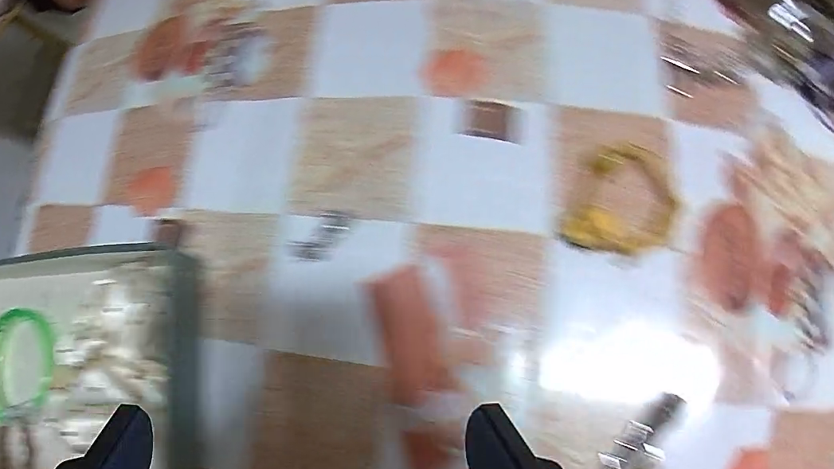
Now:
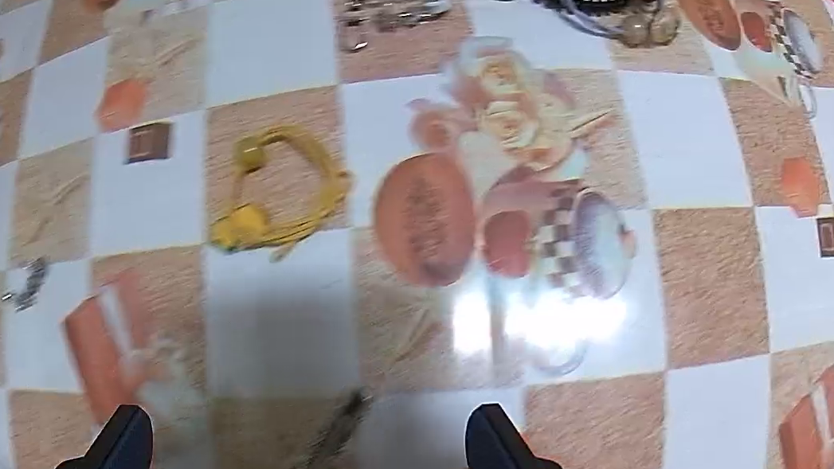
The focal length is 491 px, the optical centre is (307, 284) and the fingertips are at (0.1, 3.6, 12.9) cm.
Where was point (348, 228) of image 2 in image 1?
[674, 250]
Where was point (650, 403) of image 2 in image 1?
out of view
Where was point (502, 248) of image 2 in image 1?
[776, 293]
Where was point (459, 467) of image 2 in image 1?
out of view
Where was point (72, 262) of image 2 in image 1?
[386, 223]
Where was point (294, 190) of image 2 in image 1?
[636, 205]
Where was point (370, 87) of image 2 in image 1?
[691, 130]
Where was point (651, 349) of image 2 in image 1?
out of view
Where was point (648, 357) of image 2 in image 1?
out of view
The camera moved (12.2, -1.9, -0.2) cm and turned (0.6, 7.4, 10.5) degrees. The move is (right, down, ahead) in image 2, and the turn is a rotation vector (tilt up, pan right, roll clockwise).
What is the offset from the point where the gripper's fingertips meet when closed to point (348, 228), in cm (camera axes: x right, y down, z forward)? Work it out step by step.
In image 1: (674, 250)
Lens distortion: too large to triangulate
Depth by eye ≈ 19.8 cm
Right of the camera = (x − centre x) × depth ÷ focal length = (348 − 307) × 19.8 ÷ 491 = 1.7 cm
Down from the camera = (y − centre y) × depth ÷ focal length = (228 − 284) × 19.8 ÷ 491 = -2.3 cm
From the fingertips = (right, down, depth) − fingertips = (1.7, -2.3, 19.8) − (0.1, 3.6, 12.9) = (1.6, -5.9, 6.9) cm
Would the fingertips close on that exact spot? no
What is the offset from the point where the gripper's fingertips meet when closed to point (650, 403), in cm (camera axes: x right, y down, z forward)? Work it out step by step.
In image 1: out of view, so can't triangulate
Depth by eye ≈ 15.9 cm
Right of the camera ≈ 13.9 cm
Down from the camera ≈ 4.8 cm
From the fingertips = (right, down, depth) − fingertips = (13.9, 4.8, 15.9) − (0.1, 3.6, 12.9) = (13.8, 1.2, 3.0) cm
Would the fingertips close on that exact spot? no
